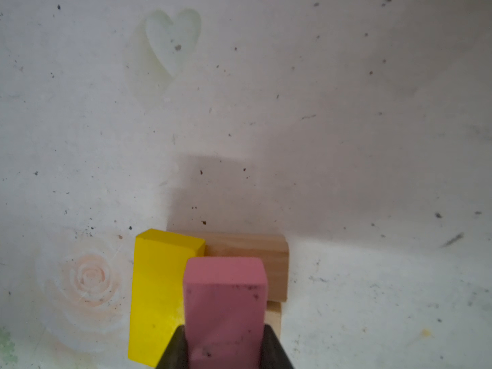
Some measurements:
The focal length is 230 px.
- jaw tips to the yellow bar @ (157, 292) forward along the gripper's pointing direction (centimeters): 1.8
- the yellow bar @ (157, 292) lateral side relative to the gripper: left
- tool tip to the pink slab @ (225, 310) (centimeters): 2.5
